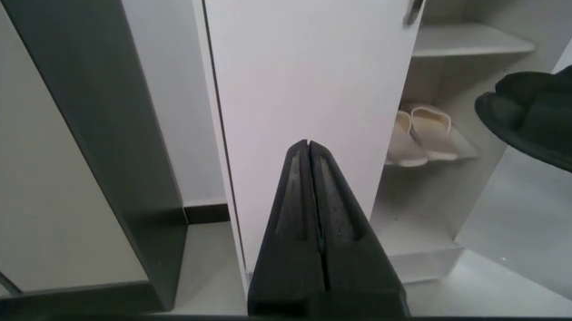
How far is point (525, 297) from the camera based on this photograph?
2.287 feet

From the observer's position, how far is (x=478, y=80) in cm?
56.1

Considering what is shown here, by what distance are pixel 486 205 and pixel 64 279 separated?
0.822 metres

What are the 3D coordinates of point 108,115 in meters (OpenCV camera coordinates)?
(-0.277, -0.070, 0.455)

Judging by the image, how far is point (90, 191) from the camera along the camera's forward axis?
431 mm

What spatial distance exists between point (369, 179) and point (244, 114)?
0.766ft

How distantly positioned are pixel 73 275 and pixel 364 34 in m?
0.645

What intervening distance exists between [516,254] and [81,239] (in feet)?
2.635

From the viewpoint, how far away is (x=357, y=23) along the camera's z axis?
0.336 m

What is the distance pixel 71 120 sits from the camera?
0.365 metres

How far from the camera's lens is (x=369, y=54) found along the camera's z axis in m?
0.359

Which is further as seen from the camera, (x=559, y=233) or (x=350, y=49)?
(x=559, y=233)

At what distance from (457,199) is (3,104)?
0.777 m

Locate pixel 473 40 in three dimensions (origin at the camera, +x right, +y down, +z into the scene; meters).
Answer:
(0.298, -0.192, 0.466)

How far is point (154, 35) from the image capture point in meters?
0.564

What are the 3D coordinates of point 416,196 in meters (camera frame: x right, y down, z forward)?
(0.334, 0.092, 0.753)

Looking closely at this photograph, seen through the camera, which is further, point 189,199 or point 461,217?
point 189,199

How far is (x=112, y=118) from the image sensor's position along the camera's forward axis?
467mm

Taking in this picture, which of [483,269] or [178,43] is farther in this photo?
[483,269]

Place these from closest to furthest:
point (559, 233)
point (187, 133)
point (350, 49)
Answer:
point (350, 49)
point (559, 233)
point (187, 133)

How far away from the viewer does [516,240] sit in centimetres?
55.8

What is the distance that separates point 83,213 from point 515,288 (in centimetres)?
94.6

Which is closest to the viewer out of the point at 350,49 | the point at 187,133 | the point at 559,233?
the point at 350,49
